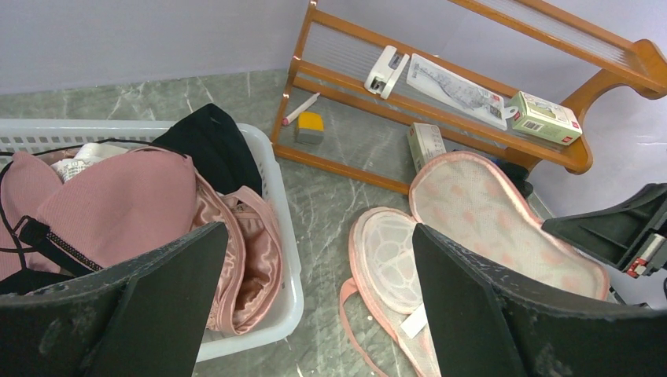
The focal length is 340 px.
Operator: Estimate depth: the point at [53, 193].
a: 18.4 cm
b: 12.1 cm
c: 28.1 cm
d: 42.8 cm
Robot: c
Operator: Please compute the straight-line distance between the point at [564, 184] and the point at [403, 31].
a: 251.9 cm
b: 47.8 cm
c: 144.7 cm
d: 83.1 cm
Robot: b
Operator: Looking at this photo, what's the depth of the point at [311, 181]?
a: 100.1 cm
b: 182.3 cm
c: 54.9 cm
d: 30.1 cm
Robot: c
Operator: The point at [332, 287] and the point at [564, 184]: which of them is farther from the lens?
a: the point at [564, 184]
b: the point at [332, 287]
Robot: a
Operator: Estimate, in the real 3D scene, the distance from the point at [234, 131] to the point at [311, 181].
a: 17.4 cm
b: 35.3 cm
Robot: a
